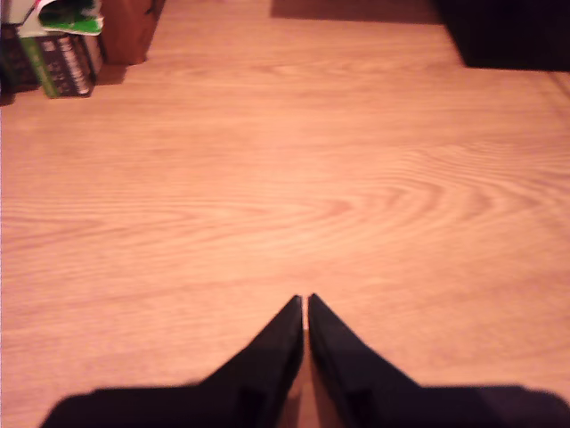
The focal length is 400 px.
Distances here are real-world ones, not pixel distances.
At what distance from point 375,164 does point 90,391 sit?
0.212 meters

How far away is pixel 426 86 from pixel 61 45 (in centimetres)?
28.5

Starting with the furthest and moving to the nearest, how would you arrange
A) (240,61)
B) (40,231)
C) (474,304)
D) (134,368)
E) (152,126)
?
(240,61) → (152,126) → (40,231) → (474,304) → (134,368)

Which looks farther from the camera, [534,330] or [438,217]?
[438,217]

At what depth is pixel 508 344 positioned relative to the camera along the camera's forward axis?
0.198 m

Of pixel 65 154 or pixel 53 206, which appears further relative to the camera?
pixel 65 154

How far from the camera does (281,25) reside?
413 mm

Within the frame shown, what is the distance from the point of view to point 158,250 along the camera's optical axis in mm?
227

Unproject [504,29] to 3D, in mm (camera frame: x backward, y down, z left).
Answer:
(-407, -194, -210)

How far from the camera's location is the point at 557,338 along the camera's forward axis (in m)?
0.201

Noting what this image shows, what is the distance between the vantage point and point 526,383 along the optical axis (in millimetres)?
186

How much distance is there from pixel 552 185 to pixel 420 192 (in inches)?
3.59

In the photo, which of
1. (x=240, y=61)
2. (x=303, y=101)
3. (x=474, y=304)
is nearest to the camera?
(x=474, y=304)

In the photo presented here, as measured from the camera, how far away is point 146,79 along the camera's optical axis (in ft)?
1.118

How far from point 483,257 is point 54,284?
234 millimetres

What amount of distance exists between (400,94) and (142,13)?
0.236 meters

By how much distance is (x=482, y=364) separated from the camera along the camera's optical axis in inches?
7.55

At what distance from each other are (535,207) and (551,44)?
23.1 centimetres

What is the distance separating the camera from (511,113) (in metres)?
0.324

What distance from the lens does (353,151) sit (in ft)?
0.948

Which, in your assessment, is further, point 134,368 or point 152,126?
point 152,126

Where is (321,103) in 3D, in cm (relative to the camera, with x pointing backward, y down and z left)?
(-32.6, -9.6, -2.2)

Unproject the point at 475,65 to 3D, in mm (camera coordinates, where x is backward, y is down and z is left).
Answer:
(-367, -142, -163)
